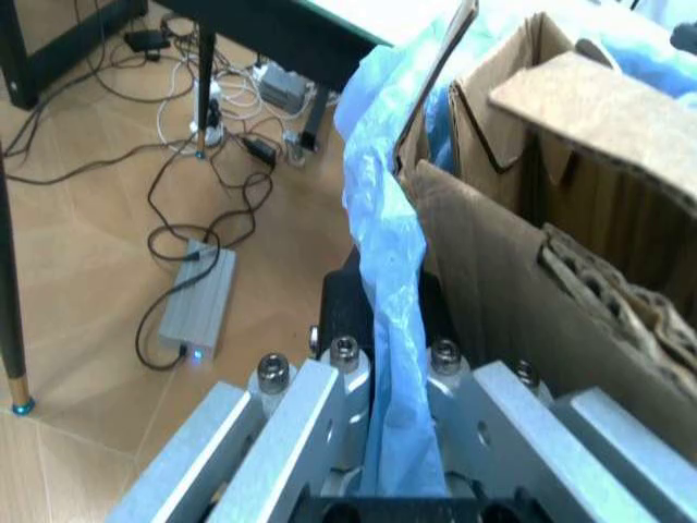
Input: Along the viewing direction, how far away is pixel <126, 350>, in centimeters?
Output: 82.1cm
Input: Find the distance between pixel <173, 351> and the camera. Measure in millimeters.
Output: 852mm
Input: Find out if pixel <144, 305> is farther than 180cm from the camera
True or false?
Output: false
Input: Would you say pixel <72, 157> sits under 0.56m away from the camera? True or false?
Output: false
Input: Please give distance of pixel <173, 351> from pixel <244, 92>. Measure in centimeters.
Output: 97.3cm
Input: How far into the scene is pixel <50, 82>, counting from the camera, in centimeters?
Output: 118.5cm
